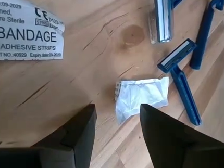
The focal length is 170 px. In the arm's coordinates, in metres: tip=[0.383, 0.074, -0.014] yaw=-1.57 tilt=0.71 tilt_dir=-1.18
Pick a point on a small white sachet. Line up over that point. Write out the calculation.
Small white sachet: pixel (141, 96)
Where the gripper would land: (119, 109)
Error right in the image ≈ 0.019 m
Error up in the image ≈ 0.006 m
Image right, in the arm's axes = (cos(yaw), sin(yaw)) = (cos(-1.57), sin(-1.57)) = (0.001, -1.000)
Image up, in the arm's axes = (-sin(yaw), cos(yaw)) = (1.000, 0.001)
Move = error right × image right + error up × image up = 0.019 × (0.001, -1.000) + 0.006 × (1.000, 0.001) = (0.006, -0.019) m
Goal = tip + move = (0.383, 0.074) + (0.006, -0.019) = (0.389, 0.055) m
Length of the move = √(0.006² + (-0.019)²) = 0.01992 m
Lined up before moving (within 0.02 m)? 0.01992 < 0.02, so yes
